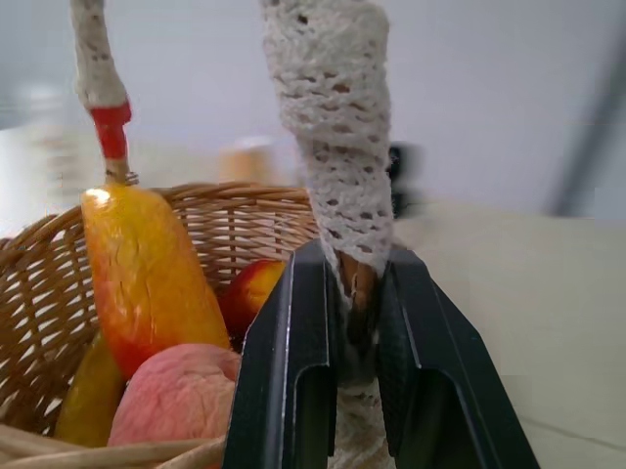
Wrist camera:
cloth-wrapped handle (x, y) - column 328, row 117
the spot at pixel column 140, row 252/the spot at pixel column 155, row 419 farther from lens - the spot at pixel column 140, row 252
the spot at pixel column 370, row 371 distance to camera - 7.8 centimetres
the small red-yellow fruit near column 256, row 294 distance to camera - 23.9 centimetres
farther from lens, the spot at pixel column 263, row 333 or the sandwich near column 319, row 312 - not in view
